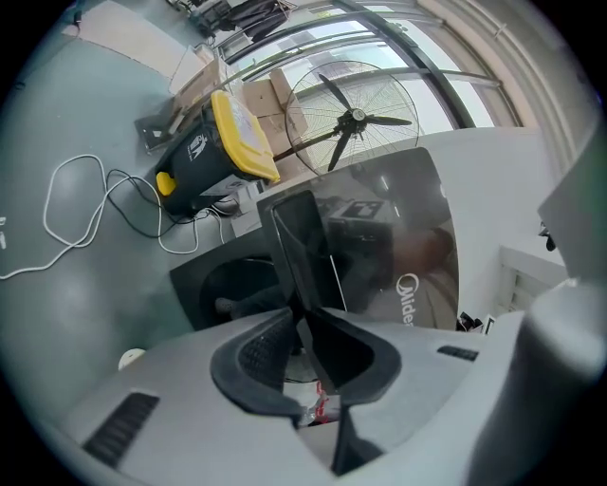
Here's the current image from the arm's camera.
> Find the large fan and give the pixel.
(351,118)
